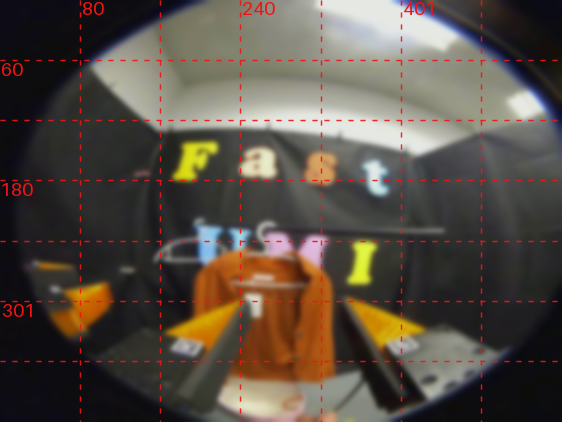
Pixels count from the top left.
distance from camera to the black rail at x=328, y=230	16 inches
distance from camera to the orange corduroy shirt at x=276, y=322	18 inches
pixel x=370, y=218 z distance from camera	43 inches
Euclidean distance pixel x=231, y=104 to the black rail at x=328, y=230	73 inches
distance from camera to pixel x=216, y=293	16 inches
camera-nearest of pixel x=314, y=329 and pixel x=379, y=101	pixel x=314, y=329
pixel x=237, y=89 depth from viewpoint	65 inches
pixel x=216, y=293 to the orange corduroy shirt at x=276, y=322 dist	8 inches
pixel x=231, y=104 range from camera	62 inches
